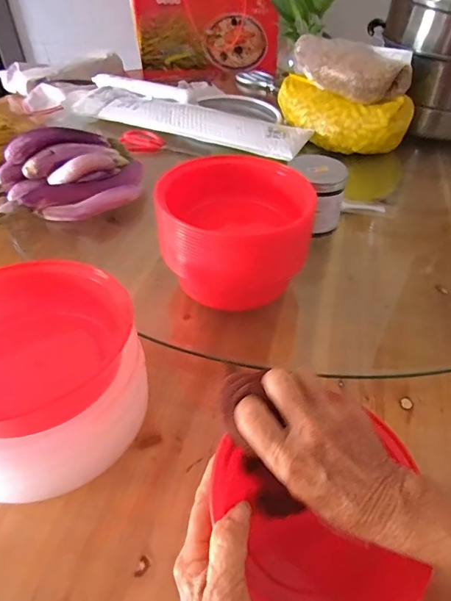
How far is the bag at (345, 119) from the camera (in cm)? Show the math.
Opposite edges: (277, 97), (411, 122)
Physical size ~ 26.2 cm
Size in the image = sqrt((411 - 277)**2 + (122 - 97)**2) = 136 px
Focal length ~ 420 px
Distance = focal length * physical size / size in the image = 420 * 26.2 / 136 = 80.9 cm
